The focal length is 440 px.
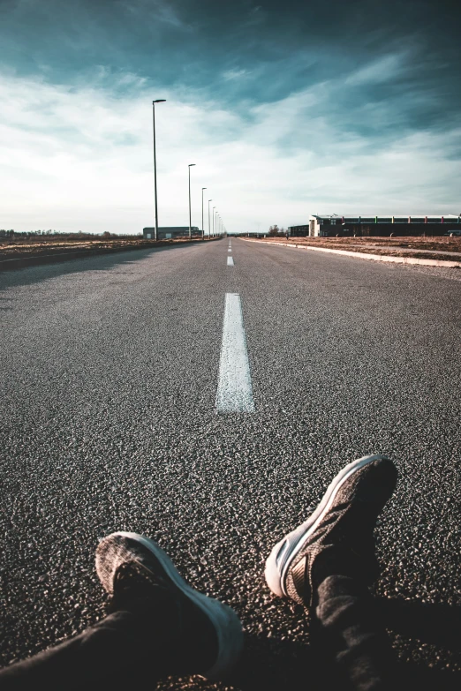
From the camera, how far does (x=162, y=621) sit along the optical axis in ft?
3.18

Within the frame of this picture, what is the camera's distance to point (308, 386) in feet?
8.80

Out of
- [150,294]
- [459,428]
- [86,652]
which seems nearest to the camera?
[86,652]

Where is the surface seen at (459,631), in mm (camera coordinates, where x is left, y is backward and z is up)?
(-575, -1093, -717)

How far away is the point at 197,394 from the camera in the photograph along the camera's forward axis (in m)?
2.55

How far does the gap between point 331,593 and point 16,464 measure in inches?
52.7

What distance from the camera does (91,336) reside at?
13.0ft

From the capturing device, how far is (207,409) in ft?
7.60

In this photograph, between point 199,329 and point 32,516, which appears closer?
point 32,516

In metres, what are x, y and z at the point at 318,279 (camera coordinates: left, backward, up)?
(-1.80, -8.91, 1.35)

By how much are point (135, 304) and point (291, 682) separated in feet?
16.8

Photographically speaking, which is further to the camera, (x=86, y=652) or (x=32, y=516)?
(x=32, y=516)

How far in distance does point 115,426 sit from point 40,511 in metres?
0.65

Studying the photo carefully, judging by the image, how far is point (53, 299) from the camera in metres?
6.24

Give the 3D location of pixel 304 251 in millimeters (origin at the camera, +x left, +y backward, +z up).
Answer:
(-4079, -24109, 5226)

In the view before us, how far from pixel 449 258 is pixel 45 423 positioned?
1394 cm

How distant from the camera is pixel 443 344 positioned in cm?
377

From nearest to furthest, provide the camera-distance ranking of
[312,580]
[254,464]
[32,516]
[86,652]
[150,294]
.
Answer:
1. [86,652]
2. [312,580]
3. [32,516]
4. [254,464]
5. [150,294]

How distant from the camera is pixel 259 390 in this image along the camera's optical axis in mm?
2600

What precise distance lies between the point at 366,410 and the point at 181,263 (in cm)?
1160

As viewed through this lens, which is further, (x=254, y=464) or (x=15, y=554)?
(x=254, y=464)

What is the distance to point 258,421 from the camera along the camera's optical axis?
2180 mm

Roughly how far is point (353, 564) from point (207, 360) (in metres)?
2.16
